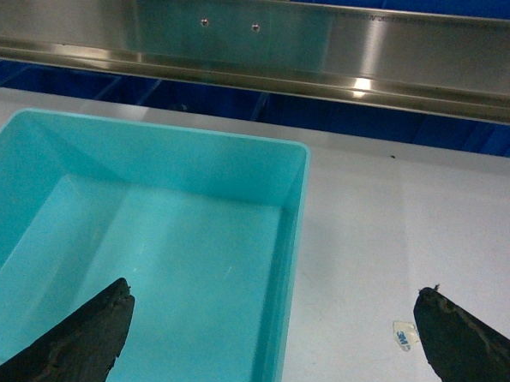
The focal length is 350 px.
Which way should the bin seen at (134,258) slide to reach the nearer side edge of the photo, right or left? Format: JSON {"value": "left"}
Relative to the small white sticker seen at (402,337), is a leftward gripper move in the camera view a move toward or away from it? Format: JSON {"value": "away from"}
